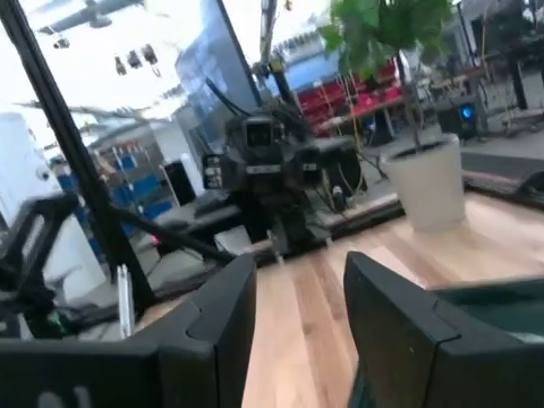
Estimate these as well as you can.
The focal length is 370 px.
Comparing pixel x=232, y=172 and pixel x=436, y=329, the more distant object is pixel x=232, y=172.
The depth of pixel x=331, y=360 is 40cm.
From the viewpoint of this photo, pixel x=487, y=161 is 335cm away.
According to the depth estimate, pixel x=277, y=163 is 59cm from the camera.
